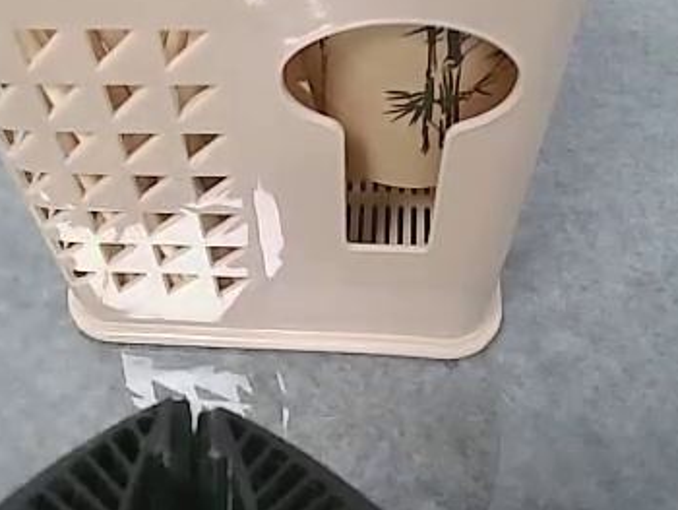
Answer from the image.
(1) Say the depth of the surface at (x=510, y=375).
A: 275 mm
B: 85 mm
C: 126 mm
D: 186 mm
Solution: A: 275 mm
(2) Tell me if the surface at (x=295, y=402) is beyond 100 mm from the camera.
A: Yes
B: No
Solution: A: Yes
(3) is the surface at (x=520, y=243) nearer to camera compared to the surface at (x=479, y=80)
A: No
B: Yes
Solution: A: No
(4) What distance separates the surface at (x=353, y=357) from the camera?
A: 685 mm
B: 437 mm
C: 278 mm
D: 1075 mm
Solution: C: 278 mm
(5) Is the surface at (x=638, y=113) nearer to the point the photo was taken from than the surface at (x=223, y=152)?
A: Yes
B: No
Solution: B: No
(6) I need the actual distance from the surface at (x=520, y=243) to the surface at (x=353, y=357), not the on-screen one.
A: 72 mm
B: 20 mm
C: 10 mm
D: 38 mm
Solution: A: 72 mm
